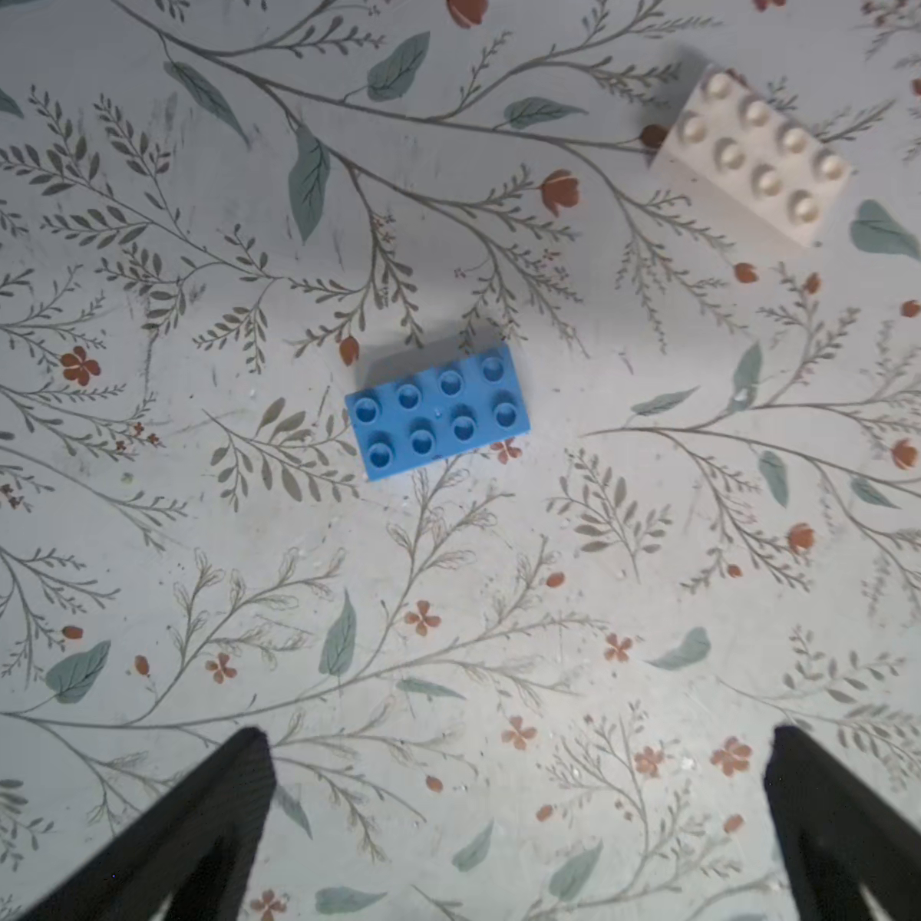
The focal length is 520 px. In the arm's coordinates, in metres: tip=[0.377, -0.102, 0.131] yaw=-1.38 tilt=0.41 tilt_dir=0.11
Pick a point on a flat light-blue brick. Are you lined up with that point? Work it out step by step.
Flat light-blue brick: at (436, 410)
Spot straight below the gripper: (505, 569)
Offset right in the image ≈ -0.026 m
Offset up in the image ≈ 0.061 m
Image right, in the arm's axes = (cos(yaw), sin(yaw)) = (cos(-1.38), sin(-1.38)) = (0.190, -0.982)
Image up, in the arm's axes = (-sin(yaw), cos(yaw)) = (0.982, 0.190)
Move = offset right · image right + offset up · image up = -0.026 · (0.190, -0.982) + 0.061 · (0.982, 0.190) = (0.055, 0.037) m
New position = tip + move = (0.377, -0.102) + (0.055, 0.037) = (0.432, -0.065) m
Distance to move = √(0.055² + 0.037²) = 0.066 m
Lined up (within 0.02 m)? 0.066 ≥ 0.02, so no
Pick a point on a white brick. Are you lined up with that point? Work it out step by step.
White brick: at (754, 156)
Spot straight below the gripper: (505, 569)
Offset right in the image ≈ 0.090 m
Offset up in the image ≈ 0.147 m
Image right, in the arm's axes = (cos(yaw), sin(yaw)) = (cos(-1.38), sin(-1.38)) = (0.190, -0.982)
Image up, in the arm's axes = (-sin(yaw), cos(yaw)) = (0.982, 0.190)
Move = offset right · image right + offset up · image up = 0.090 · (0.190, -0.982) + 0.147 · (0.982, 0.190) = (0.161, -0.060) m
New position = tip + move = (0.377, -0.102) + (0.161, -0.060) = (0.538, -0.162) m
Distance to move = √(0.161² + (-0.060)²) = 0.172 m
Lined up (within 0.02 m)? 0.172 ≥ 0.02, so no
